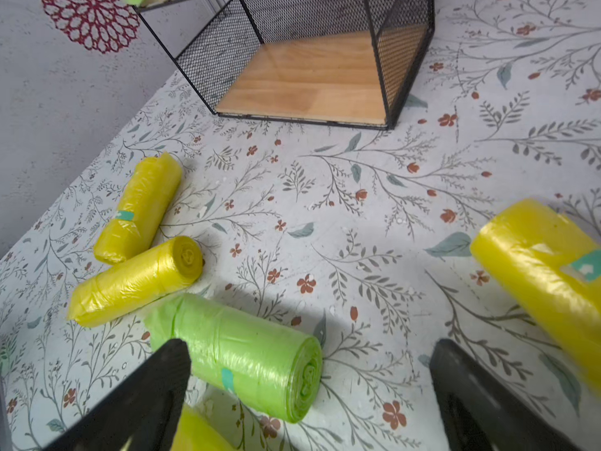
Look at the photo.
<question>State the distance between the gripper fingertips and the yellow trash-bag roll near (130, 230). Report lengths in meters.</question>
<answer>Estimated at 0.305 meters.</answer>
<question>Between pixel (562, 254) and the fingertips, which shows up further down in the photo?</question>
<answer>The fingertips are further down in the photo.</answer>
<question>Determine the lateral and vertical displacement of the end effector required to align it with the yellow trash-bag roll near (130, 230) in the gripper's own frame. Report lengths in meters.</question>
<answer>It's 0.209 meters left and 0.085 meters down in the gripper's frame.</answer>
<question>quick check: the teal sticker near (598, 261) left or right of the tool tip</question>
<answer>Pretty sure it's right.</answer>
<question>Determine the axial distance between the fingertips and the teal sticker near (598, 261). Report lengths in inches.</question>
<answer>Close to 2.0 inches.</answer>
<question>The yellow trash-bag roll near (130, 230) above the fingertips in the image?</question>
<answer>Yes.</answer>
